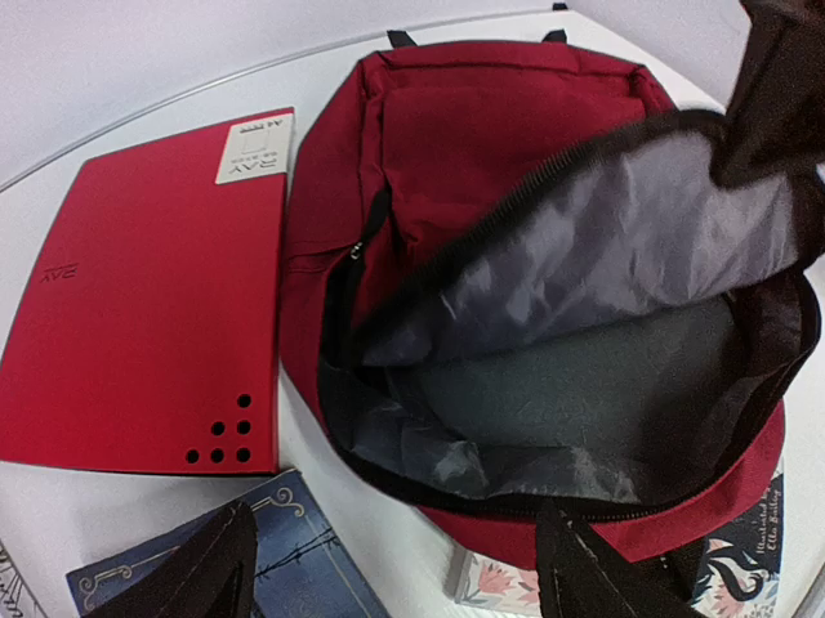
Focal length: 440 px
Suppose the red folder stays put and the gripper edges left from the camera's view. Does the gap between them shrink?
Yes

Suppose the image is mirrored so that its top and bottom trade places. Is the red folder then on the left or right side?
Left

